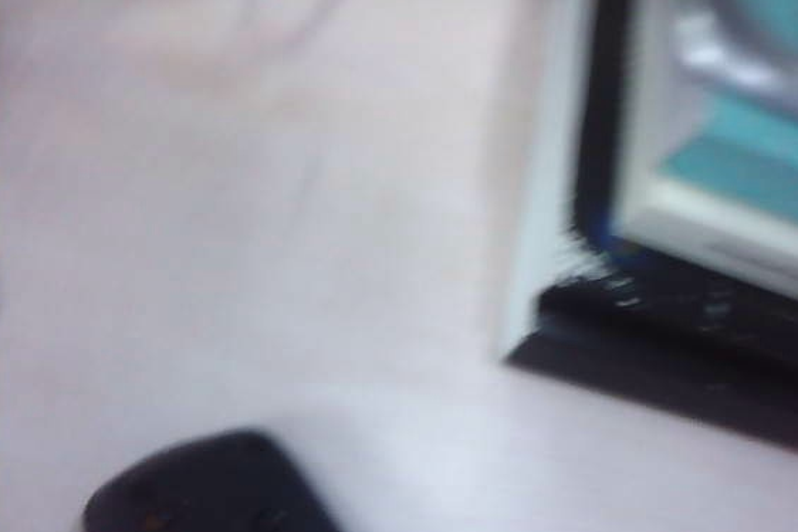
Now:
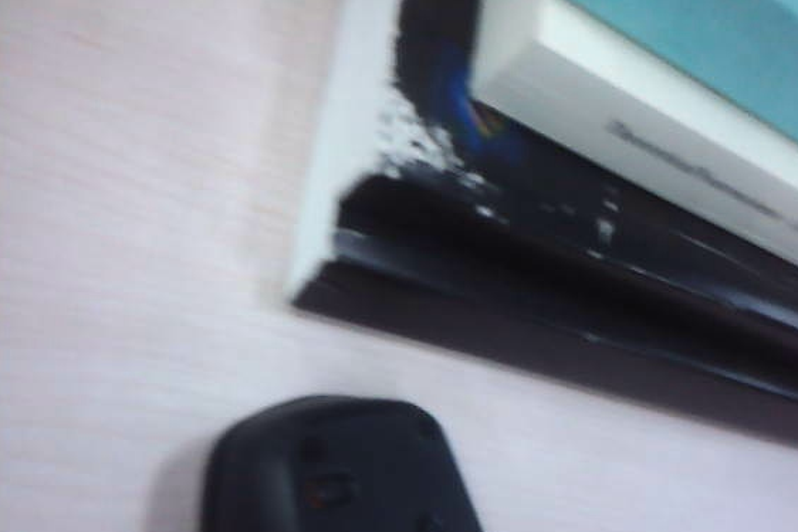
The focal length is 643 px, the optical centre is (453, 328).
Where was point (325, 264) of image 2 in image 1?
[524, 336]
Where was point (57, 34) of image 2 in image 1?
[376, 211]
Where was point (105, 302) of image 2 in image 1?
[401, 360]
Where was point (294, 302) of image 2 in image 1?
[506, 360]
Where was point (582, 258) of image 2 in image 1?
[698, 332]
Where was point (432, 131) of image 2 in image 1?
[588, 257]
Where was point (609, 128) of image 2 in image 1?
[709, 247]
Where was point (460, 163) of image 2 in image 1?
[606, 275]
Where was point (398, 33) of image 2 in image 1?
[564, 202]
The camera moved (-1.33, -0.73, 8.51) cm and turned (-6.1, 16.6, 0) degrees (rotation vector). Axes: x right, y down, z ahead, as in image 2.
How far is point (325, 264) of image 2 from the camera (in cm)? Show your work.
Match in image 1: (524, 336)
Lens distortion: small
Without the rotation = (524, 336) rotated by (6.1, -16.6, 0) degrees = (336, 267)
Disparity in x = 336 - 325 = 11 px
Pixels from centre = 336 - 453 = -117 px
Depth = (focal length * move right - pixels from centre * move ahead) / disparity = (643 * (-1.33) - (-117) * 8.51) / 11 = (-855.19 - (-995.67)) / 11 = 140.48 / 11 = 12.8 cm
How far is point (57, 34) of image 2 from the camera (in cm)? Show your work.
Match in image 1: (376, 211)
Lens distortion: small
Without the rotation = (376, 211) rotated by (6.1, -16.6, 0) degrees = (169, 125)
Disparity in x = 169 - 57 = 112 px
Pixels from centre = 169 - 453 = -284 px
Depth = (focal length * move right - pixels from centre * move ahead) / disparity = (643 * (-1.33) - (-284) * 8.51) / 112 = (-855.19 - (-2416.84)) / 112 = 1561.65 / 112 = 13.9 cm
